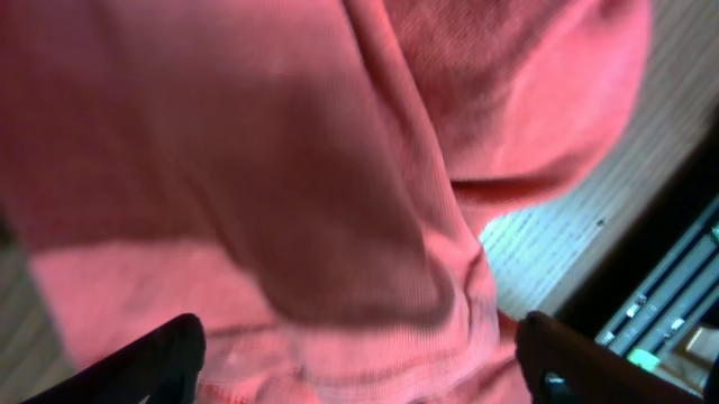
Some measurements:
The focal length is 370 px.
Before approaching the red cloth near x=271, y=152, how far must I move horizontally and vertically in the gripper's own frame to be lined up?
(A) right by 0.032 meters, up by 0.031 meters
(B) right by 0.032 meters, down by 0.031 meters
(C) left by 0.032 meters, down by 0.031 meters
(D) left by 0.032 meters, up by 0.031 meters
(D) left by 0.032 meters, up by 0.031 meters
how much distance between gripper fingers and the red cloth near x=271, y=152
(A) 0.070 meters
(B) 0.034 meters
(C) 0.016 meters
(A) 0.070 meters
